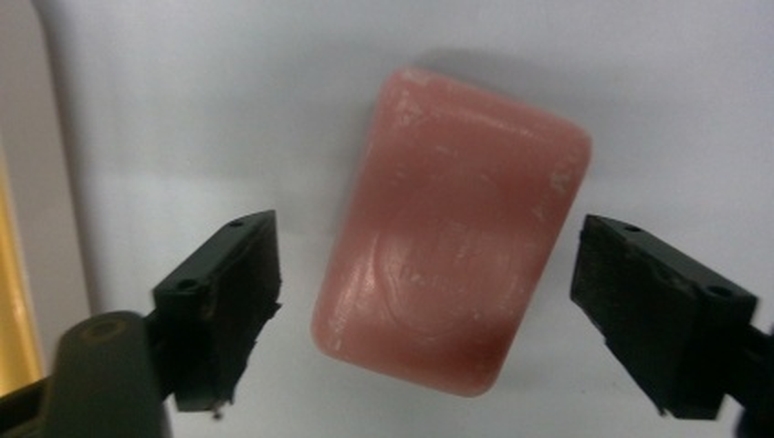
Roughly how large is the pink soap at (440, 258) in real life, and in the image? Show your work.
True size ≈ 7.5 cm
Opposite edges: (401, 378), (495, 95)
Size in pixels = √((495 - 401)² + (378 - 95)²) = 298 px
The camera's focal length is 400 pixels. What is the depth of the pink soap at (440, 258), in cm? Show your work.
Depth = focal length × true size / size in pixels = 400 × 7.5 / 298 = 10.1 cm
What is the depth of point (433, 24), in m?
0.111
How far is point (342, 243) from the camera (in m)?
0.100
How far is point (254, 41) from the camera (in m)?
0.111
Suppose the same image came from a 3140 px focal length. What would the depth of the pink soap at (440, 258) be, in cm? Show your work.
Depth = focal length × true size / size in pixels = 3140 × 7.5 / 298 = 79.0 cm
